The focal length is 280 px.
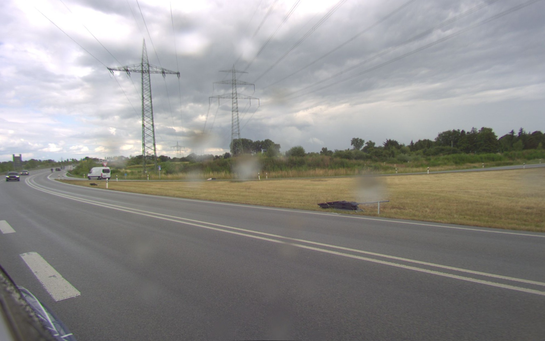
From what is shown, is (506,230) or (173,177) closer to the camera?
(506,230)

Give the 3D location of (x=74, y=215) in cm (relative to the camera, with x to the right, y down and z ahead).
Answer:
(-720, 167, 1052)

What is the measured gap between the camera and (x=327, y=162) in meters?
60.4

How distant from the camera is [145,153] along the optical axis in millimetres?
69699

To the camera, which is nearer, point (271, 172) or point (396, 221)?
point (396, 221)

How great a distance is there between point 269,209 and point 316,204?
10.3ft

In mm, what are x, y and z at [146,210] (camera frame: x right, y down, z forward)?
(-5119, 1666, 11847)

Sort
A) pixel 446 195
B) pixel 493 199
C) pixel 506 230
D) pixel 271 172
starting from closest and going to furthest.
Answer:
1. pixel 506 230
2. pixel 493 199
3. pixel 446 195
4. pixel 271 172

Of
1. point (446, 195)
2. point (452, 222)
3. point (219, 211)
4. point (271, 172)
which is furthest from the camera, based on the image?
point (271, 172)

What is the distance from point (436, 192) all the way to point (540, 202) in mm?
5640

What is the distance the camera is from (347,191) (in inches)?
757

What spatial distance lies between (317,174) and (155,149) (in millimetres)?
41352

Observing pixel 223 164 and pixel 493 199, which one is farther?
pixel 223 164

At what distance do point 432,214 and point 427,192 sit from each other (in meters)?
8.30

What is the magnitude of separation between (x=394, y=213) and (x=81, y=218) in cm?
1119

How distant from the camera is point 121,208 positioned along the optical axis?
12934 mm

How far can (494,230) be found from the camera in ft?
22.7

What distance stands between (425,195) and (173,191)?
19.1m

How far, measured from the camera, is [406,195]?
1532 centimetres

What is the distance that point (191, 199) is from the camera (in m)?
16.9

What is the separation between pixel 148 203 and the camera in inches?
585

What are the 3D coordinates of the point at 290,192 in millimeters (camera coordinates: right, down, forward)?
(1601, 1606, 20301)

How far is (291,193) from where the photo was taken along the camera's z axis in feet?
64.3
